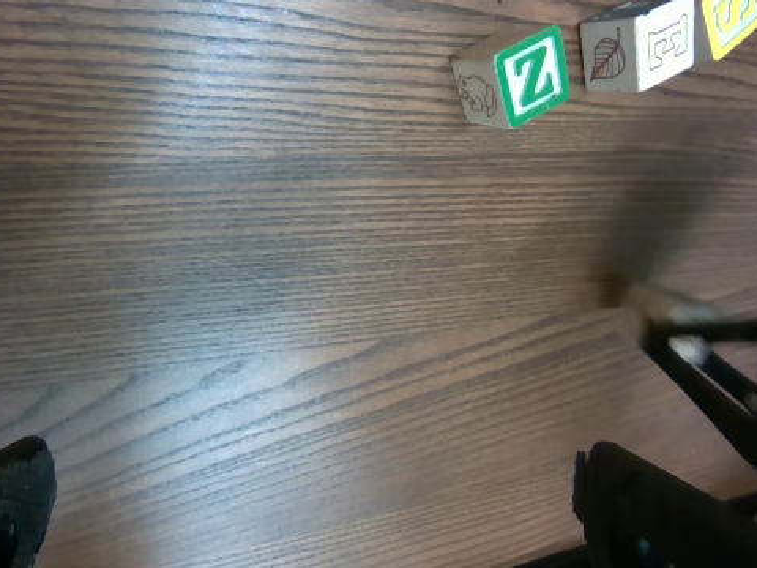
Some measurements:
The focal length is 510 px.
Query: Sideways, where's the block at pixel [511, 79] compared to the fingertips? A rough figure will do. Tell me briefly.
Result: Approximately 8 cm right.
Query: How far off is the block at pixel [511, 79] from whoever took this picture? A rough figure will do. Tell me briefly.
Result: The block at pixel [511, 79] sits about 19 cm away.
Query: Vertically, in the gripper's view, how far is the block at pixel [511, 79] from the jaws' center line? A rough figure will do. Tell me briefly.
Result: About 6 cm up.
